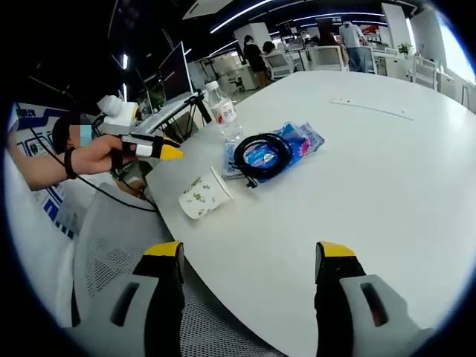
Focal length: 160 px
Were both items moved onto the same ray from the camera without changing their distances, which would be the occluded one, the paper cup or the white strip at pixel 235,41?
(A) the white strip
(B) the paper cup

A

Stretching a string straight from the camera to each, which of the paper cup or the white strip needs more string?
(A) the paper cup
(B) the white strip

B

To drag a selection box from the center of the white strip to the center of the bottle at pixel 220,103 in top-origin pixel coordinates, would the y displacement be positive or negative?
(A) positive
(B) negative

A

